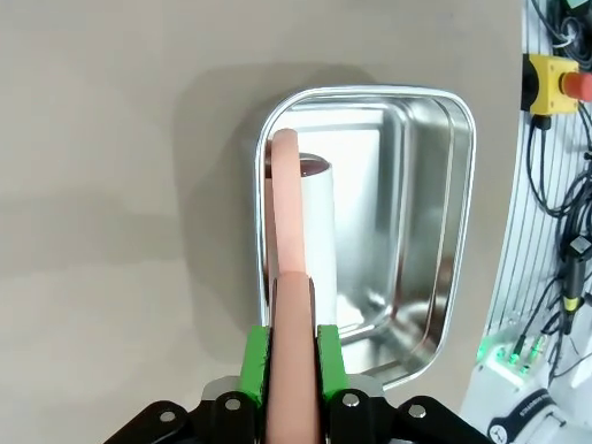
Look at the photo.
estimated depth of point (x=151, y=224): 0.22 m.
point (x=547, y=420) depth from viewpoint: 0.50 m.
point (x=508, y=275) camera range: 0.60 m.
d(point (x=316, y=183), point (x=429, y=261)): 0.12 m.
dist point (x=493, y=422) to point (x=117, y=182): 0.64 m.
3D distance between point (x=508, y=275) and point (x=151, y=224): 0.58 m.
